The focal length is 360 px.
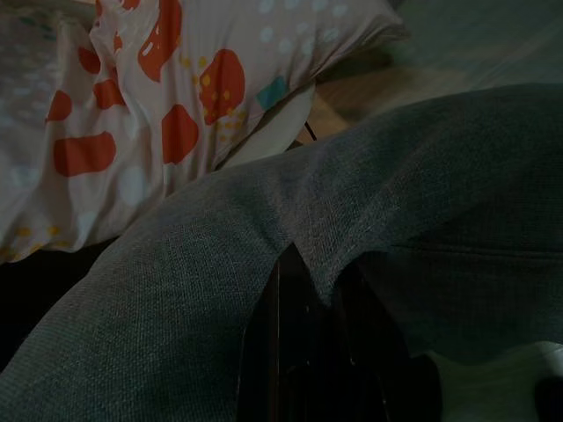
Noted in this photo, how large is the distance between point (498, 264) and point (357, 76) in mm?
935

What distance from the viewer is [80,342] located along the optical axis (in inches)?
3.37

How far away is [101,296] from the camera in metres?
0.097

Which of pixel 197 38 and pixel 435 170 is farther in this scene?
pixel 197 38

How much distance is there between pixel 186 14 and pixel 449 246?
38.3 centimetres

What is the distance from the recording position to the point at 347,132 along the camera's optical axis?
0.401 feet

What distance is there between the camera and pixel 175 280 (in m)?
0.098

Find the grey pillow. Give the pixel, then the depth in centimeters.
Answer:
(265,265), 10.5 centimeters

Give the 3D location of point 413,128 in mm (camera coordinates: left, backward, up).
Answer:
(-38, -105, 22)

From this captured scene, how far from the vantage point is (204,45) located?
1.240 ft

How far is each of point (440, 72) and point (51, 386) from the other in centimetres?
94.1

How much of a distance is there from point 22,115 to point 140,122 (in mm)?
128

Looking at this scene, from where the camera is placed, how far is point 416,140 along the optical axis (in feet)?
0.333

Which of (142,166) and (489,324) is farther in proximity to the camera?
(142,166)

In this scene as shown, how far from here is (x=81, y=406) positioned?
3.05 inches

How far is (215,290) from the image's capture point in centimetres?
9.8

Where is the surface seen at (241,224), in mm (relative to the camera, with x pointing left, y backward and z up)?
(13, -114, -6)

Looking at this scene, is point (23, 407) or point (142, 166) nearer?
point (23, 407)
